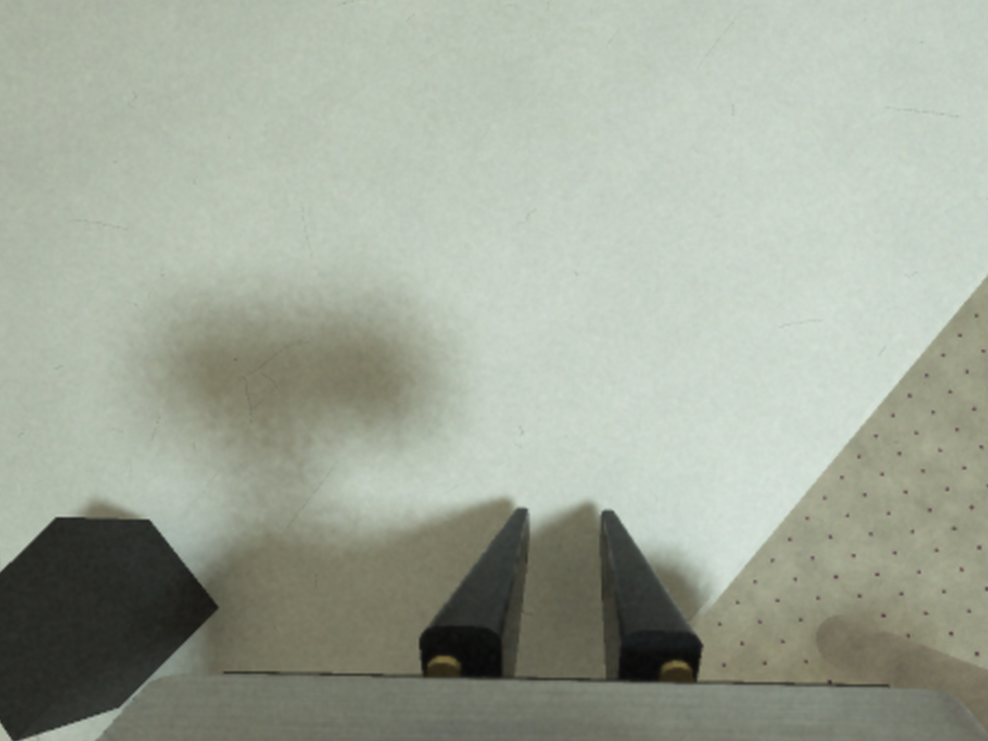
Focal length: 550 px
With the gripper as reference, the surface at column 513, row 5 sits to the left.
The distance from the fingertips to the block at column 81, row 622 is 12.0 cm.
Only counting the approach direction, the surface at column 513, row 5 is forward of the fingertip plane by 10.2 cm.
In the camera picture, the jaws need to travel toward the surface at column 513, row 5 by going up.
